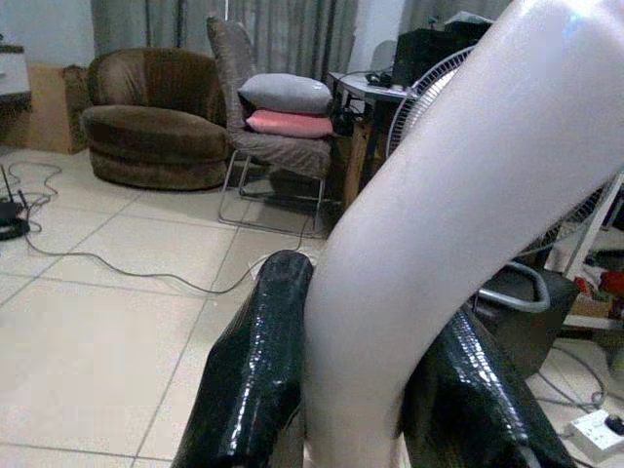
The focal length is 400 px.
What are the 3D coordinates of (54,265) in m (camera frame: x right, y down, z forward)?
(-0.820, 0.117, 1.248)

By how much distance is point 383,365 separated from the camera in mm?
62

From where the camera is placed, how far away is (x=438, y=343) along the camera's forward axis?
63 mm

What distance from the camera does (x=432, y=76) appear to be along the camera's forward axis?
0.831 m

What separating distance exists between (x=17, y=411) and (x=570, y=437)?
119.4cm

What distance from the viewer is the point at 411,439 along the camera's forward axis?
67mm

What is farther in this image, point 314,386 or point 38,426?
point 38,426

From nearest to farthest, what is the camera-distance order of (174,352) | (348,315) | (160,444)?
(348,315), (160,444), (174,352)

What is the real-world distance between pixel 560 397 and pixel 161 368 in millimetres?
1001

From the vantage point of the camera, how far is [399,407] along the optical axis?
0.228 feet

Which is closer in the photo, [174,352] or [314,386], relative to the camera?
[314,386]

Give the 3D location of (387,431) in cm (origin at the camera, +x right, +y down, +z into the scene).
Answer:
(1.4, 3.7, 7.2)

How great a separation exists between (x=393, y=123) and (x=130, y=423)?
844mm

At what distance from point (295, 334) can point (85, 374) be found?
1018 millimetres

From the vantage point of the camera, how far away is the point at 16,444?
746 mm

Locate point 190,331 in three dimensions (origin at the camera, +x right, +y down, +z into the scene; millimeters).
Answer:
(-327, 277, 1058)

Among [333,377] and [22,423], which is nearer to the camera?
[333,377]

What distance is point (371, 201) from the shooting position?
6.2 centimetres

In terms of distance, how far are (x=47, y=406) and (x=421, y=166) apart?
1.014 meters

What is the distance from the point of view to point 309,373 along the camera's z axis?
2.72 inches

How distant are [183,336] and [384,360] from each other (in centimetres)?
107.1

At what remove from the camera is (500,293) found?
832 mm

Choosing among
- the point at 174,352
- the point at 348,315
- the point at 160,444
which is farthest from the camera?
the point at 174,352
